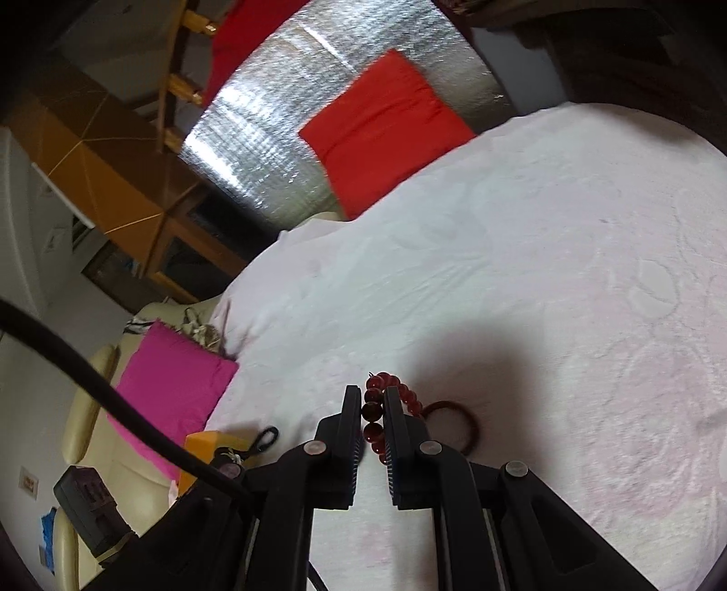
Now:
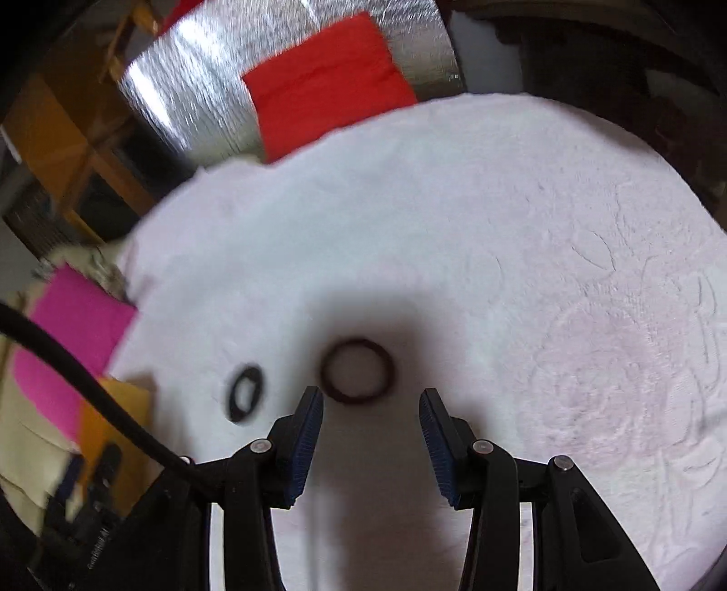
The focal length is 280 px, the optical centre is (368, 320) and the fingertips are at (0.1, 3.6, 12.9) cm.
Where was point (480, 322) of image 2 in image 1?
[554, 379]
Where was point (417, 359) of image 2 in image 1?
[497, 420]
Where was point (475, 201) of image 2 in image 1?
[543, 246]
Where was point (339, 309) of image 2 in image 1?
[426, 371]
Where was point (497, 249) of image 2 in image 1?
[567, 299]
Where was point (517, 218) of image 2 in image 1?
[584, 260]
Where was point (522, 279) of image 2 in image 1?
[592, 329]
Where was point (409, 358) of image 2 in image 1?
[489, 418]
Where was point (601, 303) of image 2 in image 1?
[666, 342]
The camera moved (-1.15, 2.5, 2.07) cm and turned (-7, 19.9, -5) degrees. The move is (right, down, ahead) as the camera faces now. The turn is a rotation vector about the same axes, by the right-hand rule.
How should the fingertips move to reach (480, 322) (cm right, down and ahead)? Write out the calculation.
Same point in image 1: (554, 379)
Lens distortion: too large to triangulate
Depth ≈ 16.9 cm
Right of the camera ≈ 7.2 cm
Down from the camera ≈ 0.2 cm
Offset = (right, down, depth) - fingertips = (7.2, 0.2, 16.9) - (0.1, 3.6, 12.9) = (7.1, -3.4, 4.0) cm
Between the fingers? no
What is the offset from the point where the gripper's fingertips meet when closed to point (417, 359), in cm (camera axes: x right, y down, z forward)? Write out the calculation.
Same point in image 1: (497, 420)
Lens distortion: too large to triangulate
Depth ≈ 17.2 cm
Right of the camera = (x - centre x) × depth / focal length = (417 - 368) × 17.2 / 280 = 3.0 cm
Down from the camera = (y - centre y) × depth / focal length = (359 - 320) × 17.2 / 280 = 2.4 cm
Offset = (right, down, depth) - fingertips = (3.0, 2.4, 17.2) - (0.1, 3.6, 12.9) = (2.9, -1.2, 4.3) cm
Between the fingers? no
